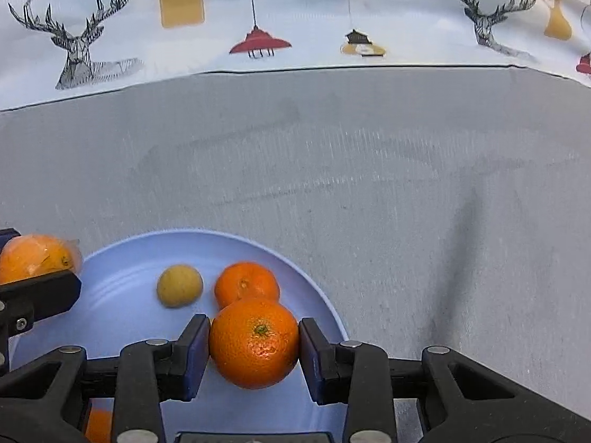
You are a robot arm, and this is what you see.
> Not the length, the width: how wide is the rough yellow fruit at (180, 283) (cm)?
2.9 centimetres.
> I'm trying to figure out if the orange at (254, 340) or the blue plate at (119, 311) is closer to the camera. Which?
The orange.
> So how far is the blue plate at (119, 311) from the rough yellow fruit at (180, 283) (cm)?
4.8 centimetres.
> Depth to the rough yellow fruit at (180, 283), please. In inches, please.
9.5 inches.
